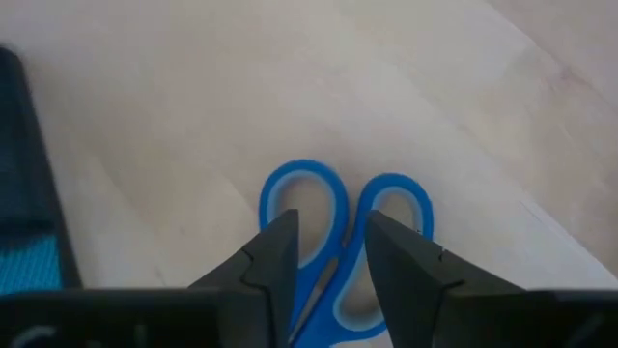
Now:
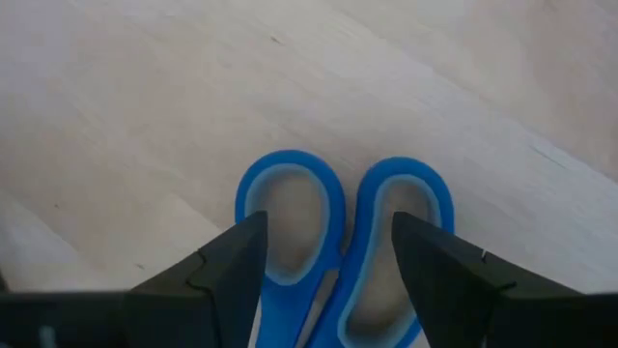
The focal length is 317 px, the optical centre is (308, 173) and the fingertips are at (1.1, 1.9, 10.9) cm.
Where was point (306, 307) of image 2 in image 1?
[308, 291]
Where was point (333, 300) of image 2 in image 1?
[331, 285]
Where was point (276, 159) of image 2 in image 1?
[298, 166]
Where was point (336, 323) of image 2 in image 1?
[332, 305]
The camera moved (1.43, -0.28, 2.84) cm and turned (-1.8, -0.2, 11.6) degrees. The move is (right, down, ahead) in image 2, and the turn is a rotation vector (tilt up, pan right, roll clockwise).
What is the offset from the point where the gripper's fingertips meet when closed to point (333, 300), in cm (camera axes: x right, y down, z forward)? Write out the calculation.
Match in image 1: (331, 285)
Lens distortion: small
Corrected for the turn = (331, 285) rotated by (1.8, 0.2, -11.6) degrees = (353, 267)
Shift in y = 267 − 300 = -33 px
Pixels from centre = 267 − 173 = 94 px
Depth = (focal length × move down − pixels from centre × move ahead) / shift = (317 × (-0.28) − 94 × 2.84) / (-33) = (-88.76 − 266.96) / (-33) = -355.72 / (-33) = 10.8 cm
Right of the camera = (x − centre x) × depth / focal length = (333 − 308) × 10.8 / 317 = 0.9 cm
Down from the camera = (y − centre y) × depth / focal length = (300 − 173) × 10.8 / 317 = 4.3 cm
Offset = (right, down, depth) − fingertips = (0.9, 4.3, 10.8) − (1.1, 1.9, 10.9) = (-0.2, 2.4, -0.1) cm
Between the fingers? no
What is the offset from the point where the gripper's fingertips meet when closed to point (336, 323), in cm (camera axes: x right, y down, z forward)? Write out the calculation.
Match in image 1: (332, 305)
Lens distortion: small
Corrected for the turn = (332, 305) rotated by (1.8, 0.2, -11.6) degrees = (358, 286)
Shift in y = 286 − 323 = -37 px
Pixels from centre = 286 − 173 = 113 px
Depth = (focal length × move down − pixels from centre × move ahead) / shift = (317 × (-0.28) − 113 × 2.84) / (-37) = (-88.76 − 320.92) / (-37) = -409.68 / (-37) = 11.1 cm
Right of the camera = (x − centre x) × depth / focal length = (336 − 308) × 11.1 / 317 = 1.0 cm
Down from the camera = (y − centre y) × depth / focal length = (323 − 173) × 11.1 / 317 = 5.3 cm
Offset = (right, down, depth) − fingertips = (1.0, 5.3, 11.1) − (1.1, 1.9, 10.9) = (-0.1, 3.4, 0.2) cm
Between the fingers? no
